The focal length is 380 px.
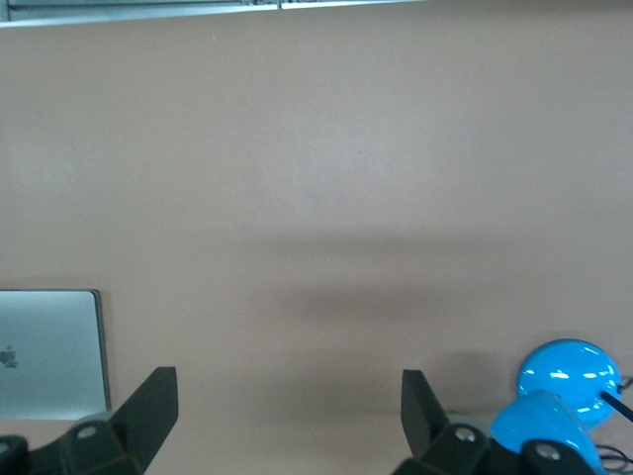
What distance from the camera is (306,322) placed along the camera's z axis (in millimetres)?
568

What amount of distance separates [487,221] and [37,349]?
0.71m

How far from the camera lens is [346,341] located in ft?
1.86

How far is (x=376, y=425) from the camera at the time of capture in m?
0.58

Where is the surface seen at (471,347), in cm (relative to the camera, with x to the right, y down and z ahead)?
(22.2, 15.8, 55.5)

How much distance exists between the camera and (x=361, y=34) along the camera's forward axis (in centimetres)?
51.2

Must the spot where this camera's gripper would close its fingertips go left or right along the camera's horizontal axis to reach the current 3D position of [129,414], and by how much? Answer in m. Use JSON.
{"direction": "left", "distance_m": 0.047}

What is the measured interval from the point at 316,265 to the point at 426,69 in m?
0.31

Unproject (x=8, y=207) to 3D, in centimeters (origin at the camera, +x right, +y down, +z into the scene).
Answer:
(-47.5, -4.9, 58.0)

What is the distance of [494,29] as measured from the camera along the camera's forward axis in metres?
0.50

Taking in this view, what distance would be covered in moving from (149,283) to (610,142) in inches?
26.74

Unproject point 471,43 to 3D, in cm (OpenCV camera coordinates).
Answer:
(20.2, -26.0, 50.3)

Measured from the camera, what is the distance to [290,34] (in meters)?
0.52

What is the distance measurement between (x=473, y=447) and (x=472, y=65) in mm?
525

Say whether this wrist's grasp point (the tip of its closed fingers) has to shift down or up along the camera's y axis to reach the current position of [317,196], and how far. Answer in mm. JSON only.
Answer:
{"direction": "up", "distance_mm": 120}

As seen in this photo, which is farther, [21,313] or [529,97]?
[21,313]

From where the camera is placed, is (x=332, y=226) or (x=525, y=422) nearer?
(x=525, y=422)

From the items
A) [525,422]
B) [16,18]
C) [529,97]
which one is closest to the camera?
[525,422]

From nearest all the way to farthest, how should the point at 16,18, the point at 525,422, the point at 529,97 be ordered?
the point at 525,422 < the point at 529,97 < the point at 16,18

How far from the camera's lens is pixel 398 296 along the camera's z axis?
553 mm

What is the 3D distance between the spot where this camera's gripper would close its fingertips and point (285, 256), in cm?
39.7

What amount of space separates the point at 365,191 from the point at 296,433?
38.6 cm

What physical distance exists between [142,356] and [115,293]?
0.353 ft

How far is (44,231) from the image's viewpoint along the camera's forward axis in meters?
0.58

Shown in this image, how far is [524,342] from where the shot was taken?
54.9 cm

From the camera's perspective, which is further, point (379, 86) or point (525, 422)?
point (379, 86)

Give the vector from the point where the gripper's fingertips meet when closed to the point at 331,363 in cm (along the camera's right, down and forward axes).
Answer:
(3.0, 12.7, 40.9)
